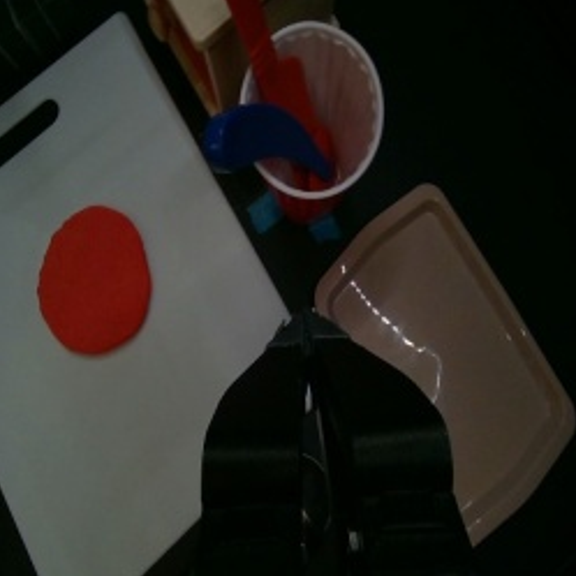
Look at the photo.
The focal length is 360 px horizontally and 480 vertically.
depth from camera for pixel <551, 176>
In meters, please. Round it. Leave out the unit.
0.34

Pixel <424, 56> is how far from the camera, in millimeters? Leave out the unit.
364

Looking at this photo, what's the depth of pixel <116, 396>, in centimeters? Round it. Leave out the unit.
31

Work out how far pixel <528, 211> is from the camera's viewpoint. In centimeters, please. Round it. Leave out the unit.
34

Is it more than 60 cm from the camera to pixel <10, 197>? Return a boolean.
false

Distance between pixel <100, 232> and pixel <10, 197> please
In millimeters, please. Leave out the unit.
93

